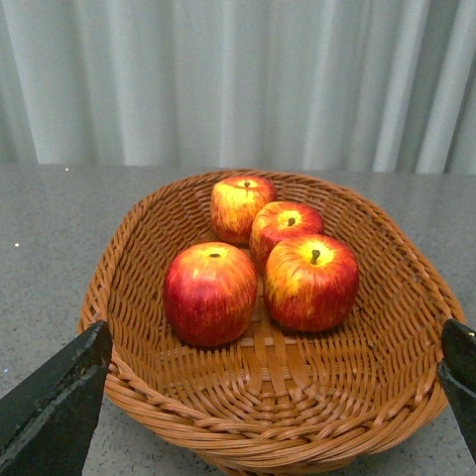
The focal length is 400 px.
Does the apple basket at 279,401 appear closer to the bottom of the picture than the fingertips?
Yes.
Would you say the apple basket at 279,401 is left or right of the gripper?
To bring the tool in line with the apple basket at 279,401, nudge it right.
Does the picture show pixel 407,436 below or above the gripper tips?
In the picture, pixel 407,436 is below the gripper tips.
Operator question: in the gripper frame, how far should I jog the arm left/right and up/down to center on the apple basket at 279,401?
To line the gripper up with the apple basket at 279,401 in its own frame, it should move 2.0 centimetres to the right and 14.0 centimetres down.
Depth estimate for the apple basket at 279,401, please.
Relative to the camera, the apple basket at 279,401 sits at a depth of 24.8 centimetres.
